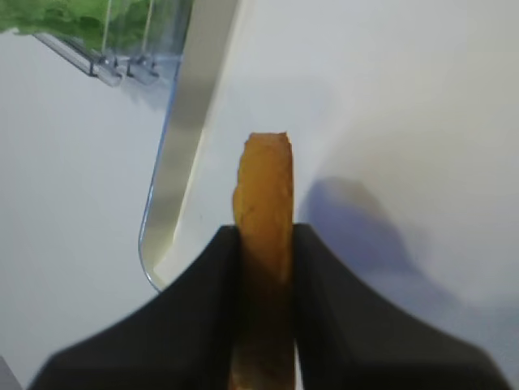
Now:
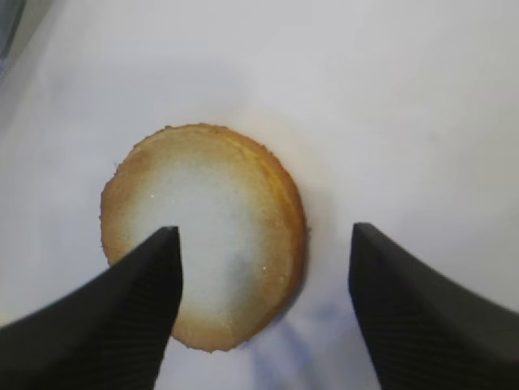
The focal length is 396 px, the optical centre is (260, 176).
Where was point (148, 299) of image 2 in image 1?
on the gripper
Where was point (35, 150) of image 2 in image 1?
[206, 129]
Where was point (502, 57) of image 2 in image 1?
out of view
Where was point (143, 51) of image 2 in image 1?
[293, 15]
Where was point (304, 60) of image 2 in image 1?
out of view
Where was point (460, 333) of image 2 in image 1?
on the gripper
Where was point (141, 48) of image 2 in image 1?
[291, 13]
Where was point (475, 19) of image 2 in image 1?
out of view
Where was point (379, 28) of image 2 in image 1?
out of view
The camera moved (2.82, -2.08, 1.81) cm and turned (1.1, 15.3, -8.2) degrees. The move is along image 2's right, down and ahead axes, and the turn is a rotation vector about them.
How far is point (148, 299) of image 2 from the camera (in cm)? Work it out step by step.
In image 1: it moves with the camera, so can't triangulate
Estimated depth ≈ 9.3 cm
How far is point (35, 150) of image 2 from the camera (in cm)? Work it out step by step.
In image 1: (206, 129)
Lens distortion: small
With the camera's turn undone = (206, 129) rotated by (-1.1, -15.3, 8.2) degrees = (100, 118)
Disparity in x = 100 − 35 = 65 px
Pixels from centre = 100 − 260 = -160 px
Depth = (focal length × move right − pixels from centre × move ahead) ÷ disparity = (396 × 2.82 − (-160) × 1.81) ÷ 65 = (1116.72 − (-289.6)) ÷ 65 = 1406.32 ÷ 65 = 21.6 cm
